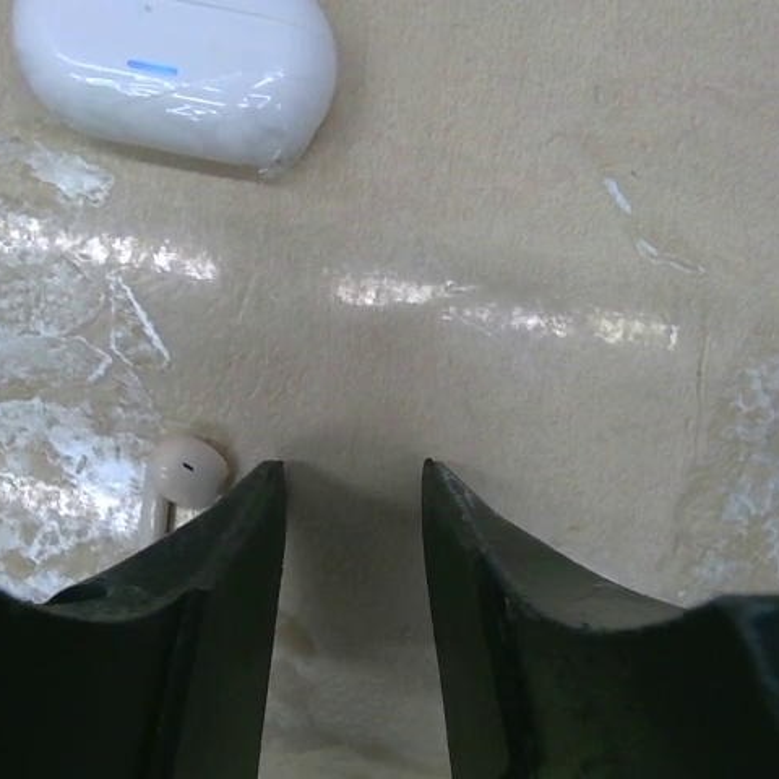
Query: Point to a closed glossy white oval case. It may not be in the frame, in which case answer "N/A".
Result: (176,73)
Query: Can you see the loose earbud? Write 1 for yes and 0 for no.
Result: 1
